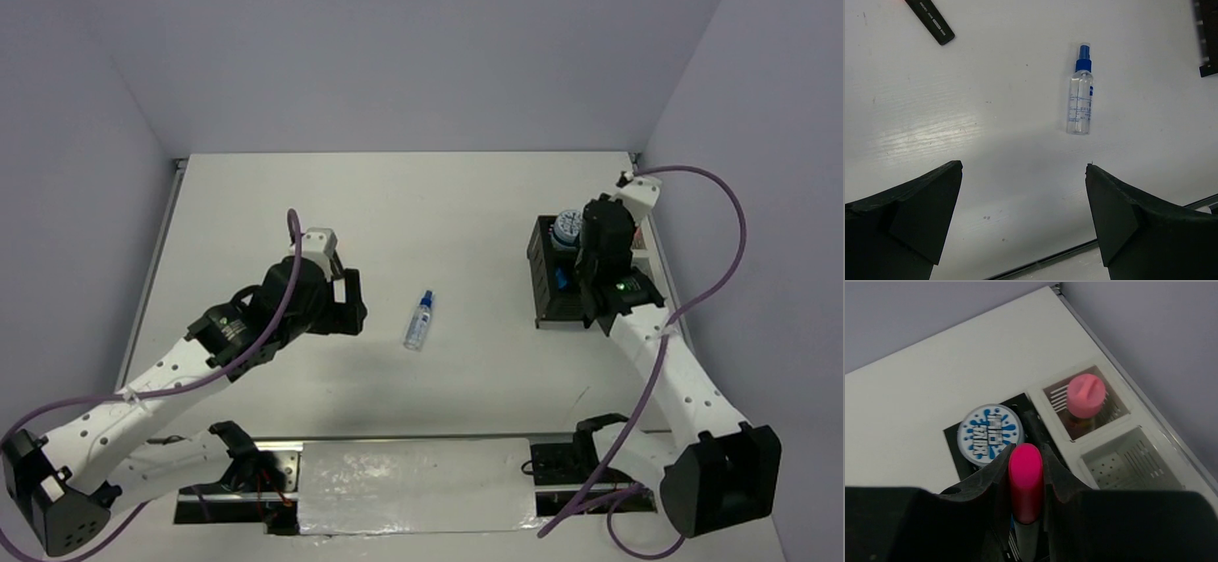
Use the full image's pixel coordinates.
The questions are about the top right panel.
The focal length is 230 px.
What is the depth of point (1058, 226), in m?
0.340
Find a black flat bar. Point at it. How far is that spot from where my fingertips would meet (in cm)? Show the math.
Where the fingertips would meet: at (1022, 167), depth ≈ 14.9 cm
Black flat bar: at (929, 20), depth ≈ 28.7 cm
Forward = object depth - fingertip depth = 28.7 - 14.9 = 13.8 cm
Right of the fingertips ≈ -12.3 cm
Down from the fingertips ≈ -17.1 cm
Straight-line distance = √(forward² + right² + down²) = √(13.8² + (-12.3)² + (-17.1)²) = 25.2 cm
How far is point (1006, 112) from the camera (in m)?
0.322
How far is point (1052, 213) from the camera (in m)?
0.337
